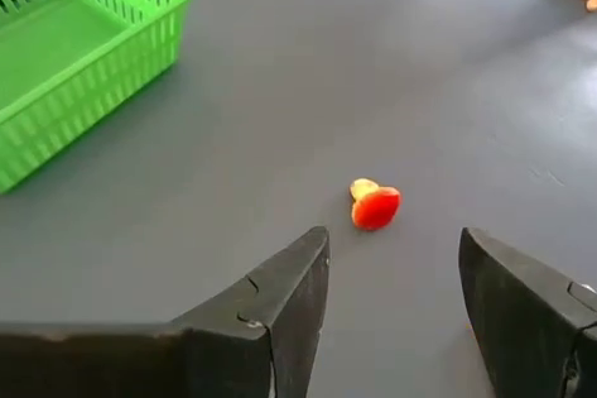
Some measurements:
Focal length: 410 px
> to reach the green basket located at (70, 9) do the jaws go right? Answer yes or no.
no
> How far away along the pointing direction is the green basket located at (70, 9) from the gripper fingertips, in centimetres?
18.8 centimetres
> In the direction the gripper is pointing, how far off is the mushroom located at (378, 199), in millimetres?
113 millimetres
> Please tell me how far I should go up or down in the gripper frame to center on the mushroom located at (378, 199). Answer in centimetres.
3.4 centimetres down
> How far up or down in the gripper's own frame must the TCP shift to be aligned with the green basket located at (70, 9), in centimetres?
6.7 centimetres up
